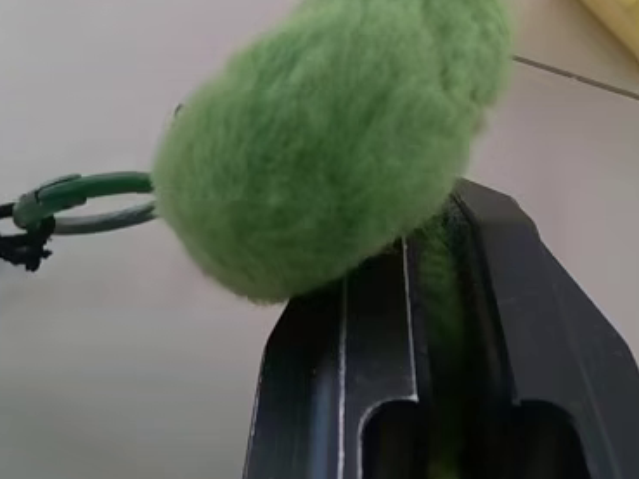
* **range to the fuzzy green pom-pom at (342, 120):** 6 cm
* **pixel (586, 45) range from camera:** 18 cm
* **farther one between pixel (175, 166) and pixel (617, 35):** pixel (617, 35)
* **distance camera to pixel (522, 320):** 6 cm
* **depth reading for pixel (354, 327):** 6 cm
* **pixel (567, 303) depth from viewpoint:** 7 cm
